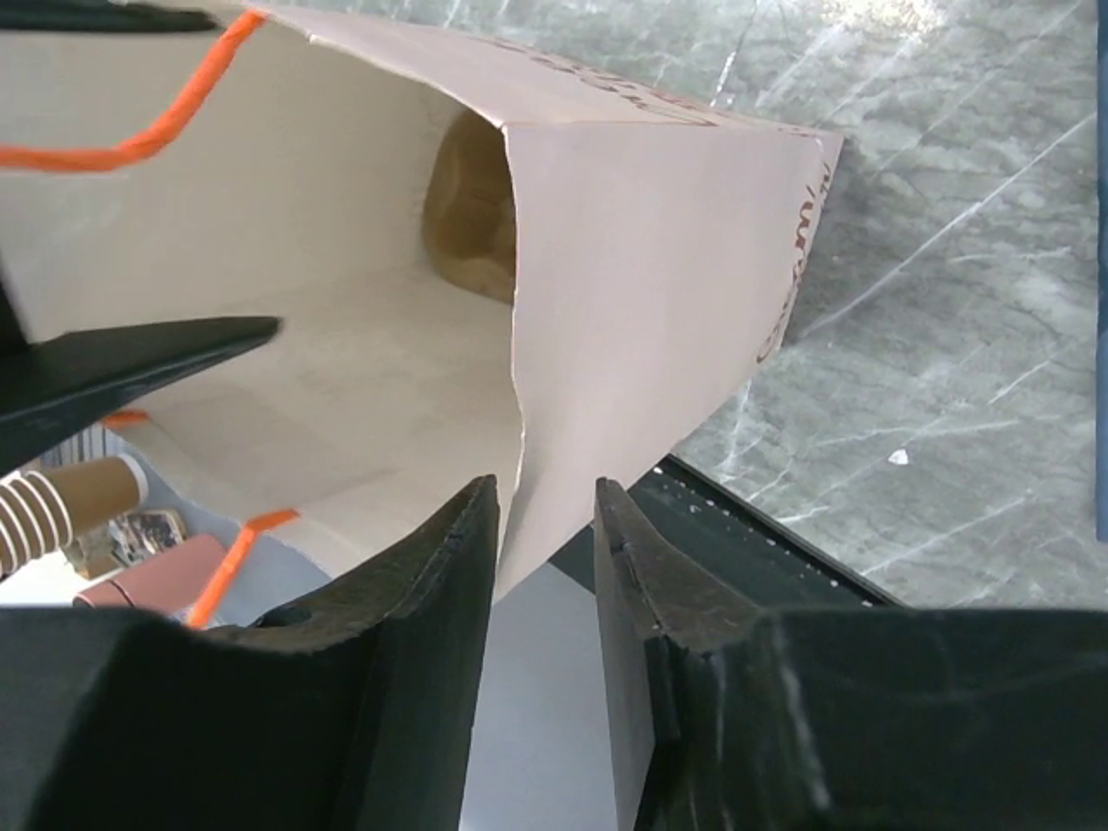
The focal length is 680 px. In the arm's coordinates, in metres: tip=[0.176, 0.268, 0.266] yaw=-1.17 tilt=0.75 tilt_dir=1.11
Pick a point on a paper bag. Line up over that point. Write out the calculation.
Paper bag: pixel (667, 212)
Where the gripper would land: (561, 483)
Offset right in the picture ≈ 0.004 m
Offset up in the picture ≈ 0.058 m
Picture right, in the arm's axes = (cos(yaw), sin(yaw)) = (cos(-1.17), sin(-1.17)) = (0.390, -0.921)
Picture up, in the arm's axes = (-sin(yaw), cos(yaw)) = (0.921, 0.390)
Move = offset right × picture right + offset up × picture up = 0.004 × (0.390, -0.921) + 0.058 × (0.921, 0.390) = (0.055, 0.019) m
New position = tip + move = (0.176, 0.268) + (0.055, 0.019) = (0.231, 0.287) m
Distance to move = √(0.055² + 0.019²) = 0.058 m
Lined up before the move (within 0.02 m)? 0.058 ≥ 0.02, so no
